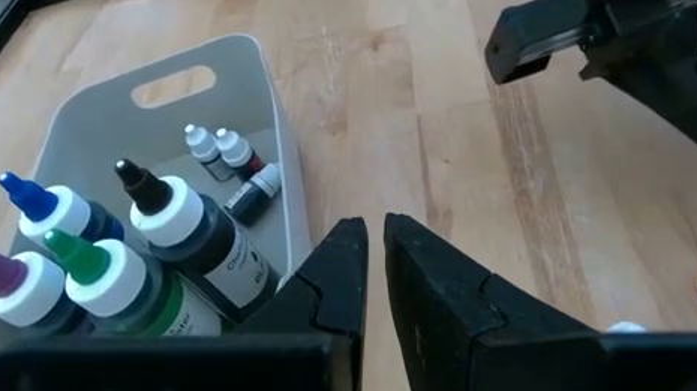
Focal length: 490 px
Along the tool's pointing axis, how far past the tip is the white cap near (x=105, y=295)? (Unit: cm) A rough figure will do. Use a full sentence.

Along where the gripper points, the separation between its tips and the white cap near (x=105, y=295) is 6 centimeters.

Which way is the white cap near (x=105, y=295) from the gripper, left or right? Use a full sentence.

From the hand's current position, the white cap near (x=105, y=295) is to the left.

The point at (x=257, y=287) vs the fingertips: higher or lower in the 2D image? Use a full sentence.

The point at (x=257, y=287) is lower in the 2D image.

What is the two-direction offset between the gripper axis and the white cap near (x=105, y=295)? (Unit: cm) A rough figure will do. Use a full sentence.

The sideways and vertical offset from the gripper's axis to the white cap near (x=105, y=295) is 9 centimeters to the left and 6 centimeters down.

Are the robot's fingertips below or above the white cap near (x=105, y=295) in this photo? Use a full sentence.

In the photo, the robot's fingertips are above the white cap near (x=105, y=295).

